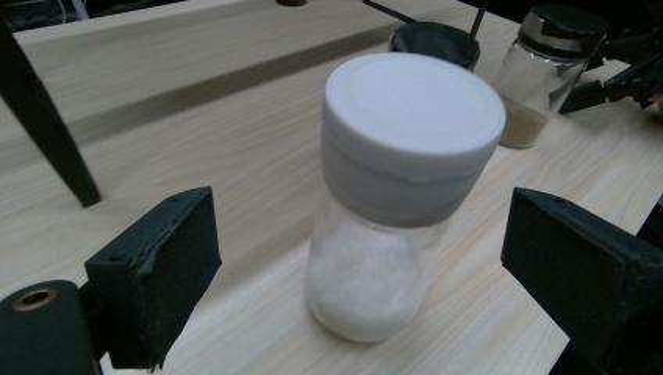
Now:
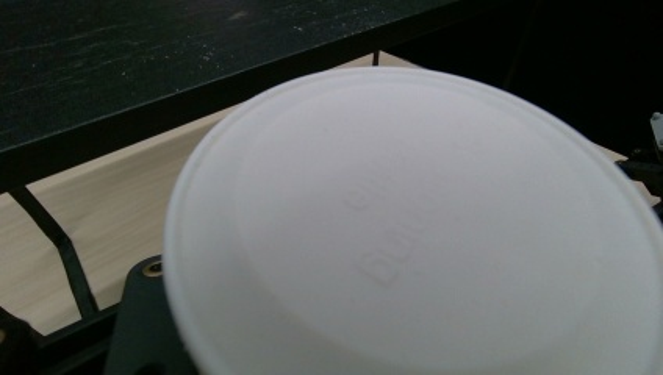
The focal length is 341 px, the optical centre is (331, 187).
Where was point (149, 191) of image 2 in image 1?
[129, 54]
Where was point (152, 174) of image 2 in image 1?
[133, 42]
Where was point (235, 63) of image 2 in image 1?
out of view
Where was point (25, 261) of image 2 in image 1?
out of view
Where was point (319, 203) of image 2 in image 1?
out of view
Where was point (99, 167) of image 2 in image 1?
[76, 34]
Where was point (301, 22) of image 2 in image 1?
out of view
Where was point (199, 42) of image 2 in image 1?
out of view
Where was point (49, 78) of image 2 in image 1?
out of view
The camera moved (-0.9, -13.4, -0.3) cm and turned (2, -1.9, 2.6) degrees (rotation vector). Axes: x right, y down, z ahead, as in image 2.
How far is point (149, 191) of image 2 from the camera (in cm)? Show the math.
In image 1: (129, 54)
Lens distortion: small
Corrected for the turn = (129, 54) rotated by (-2, 1.9, -2.6) degrees = (141, 79)
Shift in y = 79 - 191 = -112 px
Pixels from centre = 79 - 187 = -108 px
Depth = (focal length · move down - pixels from centre · move ahead) / shift = (341 · (-13.4) - (-108) · (-0.3)) / (-112) = (-4569.4 - 32.4) / (-112) = -4601.8 / (-112) = 41.1 cm
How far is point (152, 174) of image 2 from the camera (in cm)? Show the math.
In image 1: (133, 42)
Lens distortion: small
Corrected for the turn = (133, 42) rotated by (-2, 1.9, -2.6) degrees = (145, 67)
Shift in y = 67 - 174 = -107 px
Pixels from centre = 67 - 187 = -120 px
Depth = (focal length · move down - pixels from centre · move ahead) / shift = (341 · (-13.4) - (-120) · (-0.3)) / (-107) = (-4569.4 - 36) / (-107) = -4605.4 / (-107) = 43.0 cm
